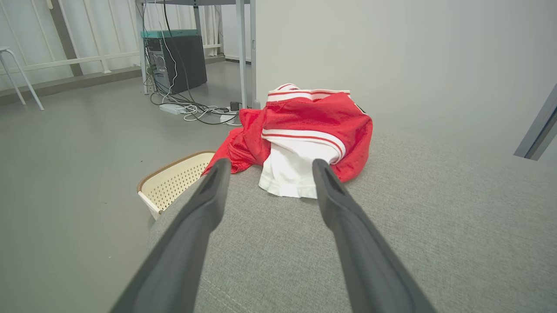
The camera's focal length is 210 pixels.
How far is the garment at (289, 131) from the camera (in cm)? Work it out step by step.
Actual size ≈ 17.0 cm
Opposite edges: (282, 195), (295, 86)
Size in pixels = sqrt((295 - 282)^2 + (195 - 86)^2) = 110 px
Distance = focal length * actual size / size in pixels = 210 * 17.0 / 110 = 32.5 cm
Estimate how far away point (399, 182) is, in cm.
31.0
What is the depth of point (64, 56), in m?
2.161
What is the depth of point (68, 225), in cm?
72.7
